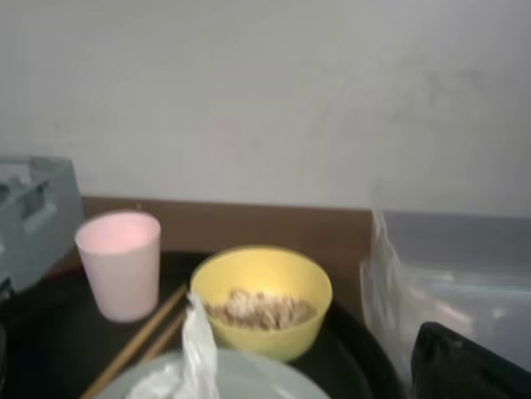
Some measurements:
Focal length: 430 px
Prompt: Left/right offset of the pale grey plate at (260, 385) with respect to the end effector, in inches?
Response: 1.6 in to the right

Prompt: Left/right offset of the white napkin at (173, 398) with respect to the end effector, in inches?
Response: 1.0 in to the left

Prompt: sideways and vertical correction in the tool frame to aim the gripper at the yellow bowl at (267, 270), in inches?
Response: 2.3 in to the right; 7.1 in down

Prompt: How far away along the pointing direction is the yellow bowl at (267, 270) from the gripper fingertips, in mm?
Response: 279 mm

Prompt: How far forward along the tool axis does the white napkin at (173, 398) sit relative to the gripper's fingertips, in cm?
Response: 14.8 cm

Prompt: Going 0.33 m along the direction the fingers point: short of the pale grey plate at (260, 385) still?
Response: no

